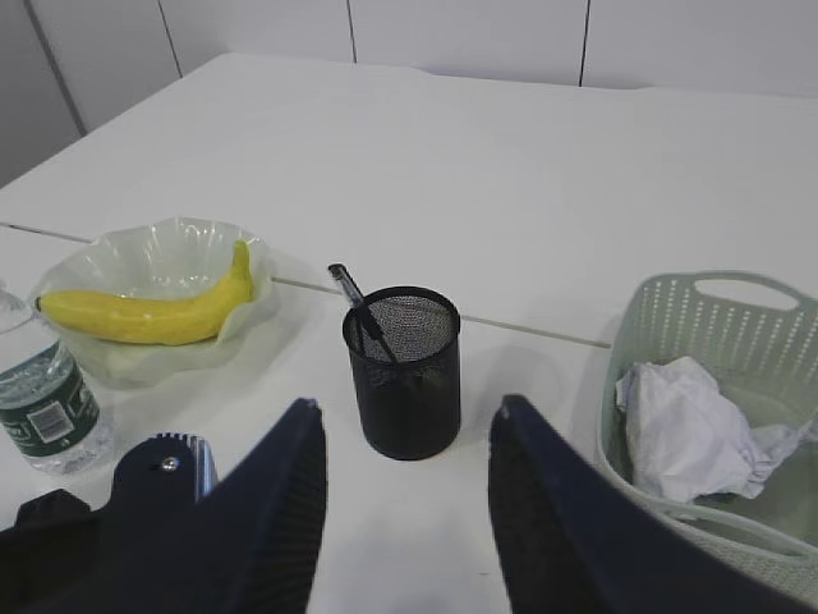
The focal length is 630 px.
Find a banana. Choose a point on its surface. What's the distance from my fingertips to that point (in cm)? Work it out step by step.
Where the fingertips would meet: pixel (405, 414), depth ≈ 12.1 cm
Banana: pixel (100, 314), depth ≈ 56.4 cm
Ahead = object depth − fingertip depth = 56.4 − 12.1 = 44.3 cm
Right of the fingertips ≈ -27.6 cm
Down from the fingertips ≈ 0.2 cm
Distance = √(ahead² + right² + down²) = √(44.3² + (-27.6)² + 0.2²) = 52.2 cm
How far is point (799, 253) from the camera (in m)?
0.633
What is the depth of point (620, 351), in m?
0.453
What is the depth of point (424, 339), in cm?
48.6
